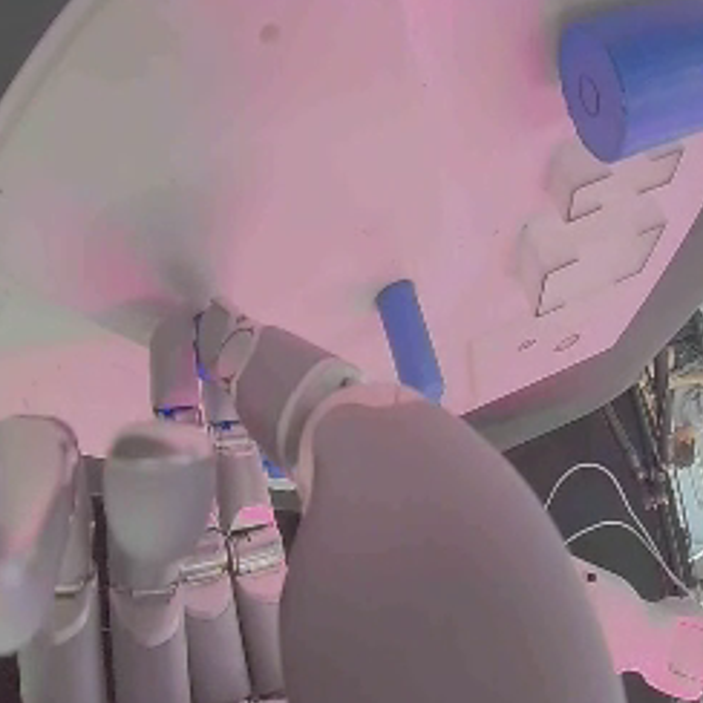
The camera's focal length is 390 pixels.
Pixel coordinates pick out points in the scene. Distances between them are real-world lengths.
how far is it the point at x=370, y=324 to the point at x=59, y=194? Roughly 6 inches in a straight line.
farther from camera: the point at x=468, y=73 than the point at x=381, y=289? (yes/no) No
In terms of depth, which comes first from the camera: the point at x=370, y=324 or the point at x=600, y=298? Looks like the point at x=370, y=324.
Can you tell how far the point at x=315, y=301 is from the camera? It's roughly 7 inches from the lens.
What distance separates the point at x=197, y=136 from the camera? Close to 4 inches.
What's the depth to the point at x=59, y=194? About 3 inches.
